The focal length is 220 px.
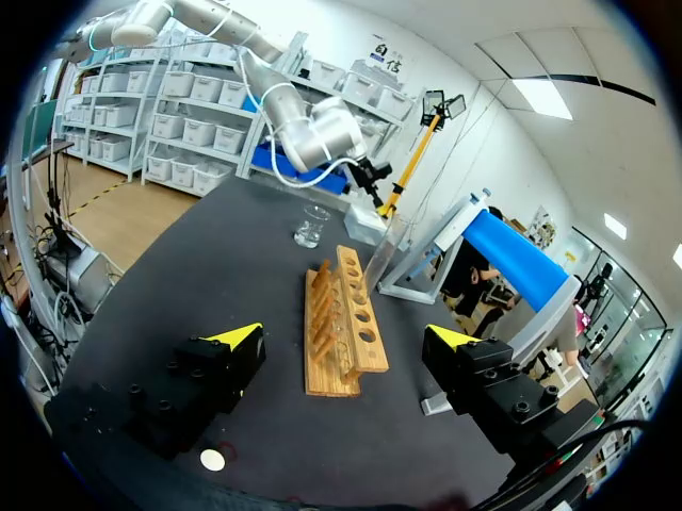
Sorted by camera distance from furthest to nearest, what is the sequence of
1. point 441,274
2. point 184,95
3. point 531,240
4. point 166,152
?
point 531,240 > point 166,152 > point 184,95 > point 441,274

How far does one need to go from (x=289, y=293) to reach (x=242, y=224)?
0.23m

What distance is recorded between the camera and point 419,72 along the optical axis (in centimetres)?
186.3

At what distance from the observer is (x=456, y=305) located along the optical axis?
202.1 cm

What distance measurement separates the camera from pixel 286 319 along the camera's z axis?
317 mm

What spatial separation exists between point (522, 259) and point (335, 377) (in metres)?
0.31

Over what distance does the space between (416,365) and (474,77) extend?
10.489 ft

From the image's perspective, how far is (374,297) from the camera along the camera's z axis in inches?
18.33

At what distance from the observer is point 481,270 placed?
1.57 meters

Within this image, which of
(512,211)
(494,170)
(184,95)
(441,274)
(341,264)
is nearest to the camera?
(341,264)

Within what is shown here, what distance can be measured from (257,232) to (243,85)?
1.76 metres

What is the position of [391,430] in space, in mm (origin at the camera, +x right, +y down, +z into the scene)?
(59, 234, 215)

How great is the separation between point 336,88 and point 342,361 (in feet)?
6.84

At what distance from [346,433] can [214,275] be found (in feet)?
0.99

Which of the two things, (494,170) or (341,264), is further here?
(494,170)

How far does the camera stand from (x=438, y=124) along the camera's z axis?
164.7 centimetres

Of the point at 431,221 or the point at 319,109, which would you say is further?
the point at 431,221

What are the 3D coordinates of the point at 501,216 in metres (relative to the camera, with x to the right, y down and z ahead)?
(1.268, -0.264, 1.504)

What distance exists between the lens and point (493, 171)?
8.423ft

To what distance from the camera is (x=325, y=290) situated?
31.9 cm

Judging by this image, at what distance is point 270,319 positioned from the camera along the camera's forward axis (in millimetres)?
304

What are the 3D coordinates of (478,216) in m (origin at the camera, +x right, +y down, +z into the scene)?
(0.245, -0.060, 0.360)

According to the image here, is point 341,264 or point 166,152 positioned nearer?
point 341,264
